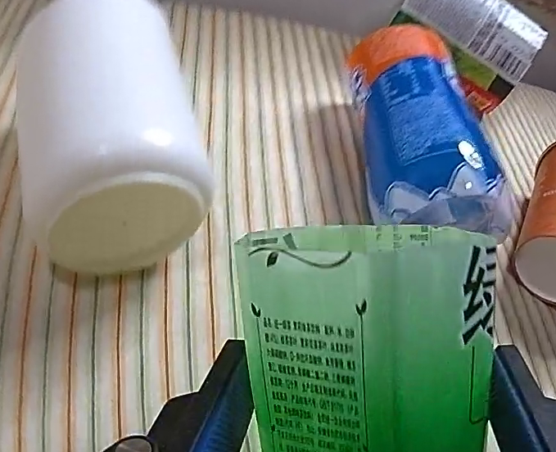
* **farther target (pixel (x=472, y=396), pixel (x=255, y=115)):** Pixel (x=255, y=115)
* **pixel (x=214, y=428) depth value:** 96 mm
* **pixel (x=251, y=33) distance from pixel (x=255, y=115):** 87 mm
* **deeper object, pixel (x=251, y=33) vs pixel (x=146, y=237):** Pixel (x=251, y=33)
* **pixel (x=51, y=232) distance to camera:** 163 mm
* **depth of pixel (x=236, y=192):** 246 mm
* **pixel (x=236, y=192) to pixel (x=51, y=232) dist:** 104 mm
